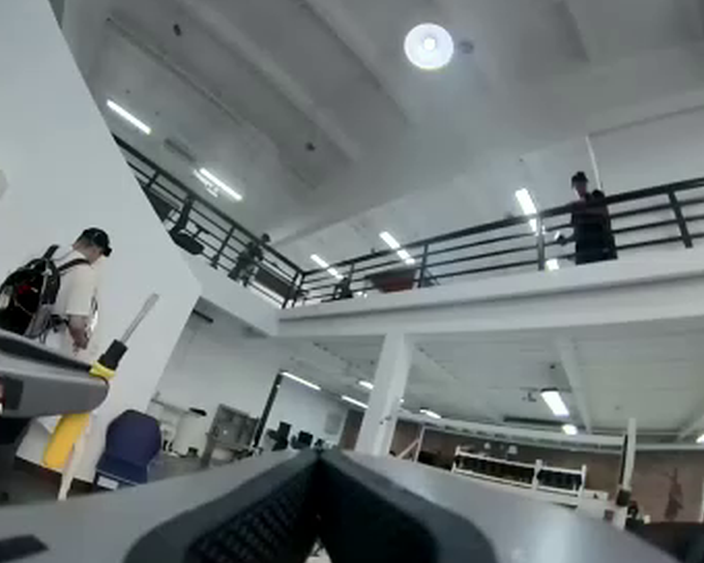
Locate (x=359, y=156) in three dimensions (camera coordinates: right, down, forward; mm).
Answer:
(166, -2524, 6074)

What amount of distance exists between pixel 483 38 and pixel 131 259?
201.66 inches

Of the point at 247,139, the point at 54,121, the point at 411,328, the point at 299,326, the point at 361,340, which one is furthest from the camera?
the point at 247,139

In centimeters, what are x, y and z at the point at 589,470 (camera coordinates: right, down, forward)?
(495.1, 379.4, 497.5)

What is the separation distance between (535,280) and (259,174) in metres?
6.480

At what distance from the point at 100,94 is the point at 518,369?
10.257m

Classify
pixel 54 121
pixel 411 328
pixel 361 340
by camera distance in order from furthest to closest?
pixel 361 340, pixel 411 328, pixel 54 121

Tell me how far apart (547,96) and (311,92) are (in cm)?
379.3

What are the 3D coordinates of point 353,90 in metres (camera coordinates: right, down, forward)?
(0.057, -3.291, 4.923)

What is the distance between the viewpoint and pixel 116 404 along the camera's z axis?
200.7 cm

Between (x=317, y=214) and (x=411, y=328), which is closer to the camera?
(x=411, y=328)

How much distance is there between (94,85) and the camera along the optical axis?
541.1cm

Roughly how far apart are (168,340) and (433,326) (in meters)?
2.454

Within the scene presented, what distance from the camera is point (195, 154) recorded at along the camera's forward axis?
6.895 meters

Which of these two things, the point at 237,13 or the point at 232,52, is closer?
the point at 237,13

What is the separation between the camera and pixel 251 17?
408.2cm

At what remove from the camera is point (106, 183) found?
2.169 metres

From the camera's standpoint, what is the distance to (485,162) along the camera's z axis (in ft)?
12.871

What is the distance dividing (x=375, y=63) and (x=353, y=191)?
2.284m

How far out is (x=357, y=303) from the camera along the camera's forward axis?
3781 millimetres

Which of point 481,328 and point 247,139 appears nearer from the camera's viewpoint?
point 481,328

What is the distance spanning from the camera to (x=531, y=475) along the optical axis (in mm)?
5690

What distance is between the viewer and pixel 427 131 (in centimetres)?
508.7
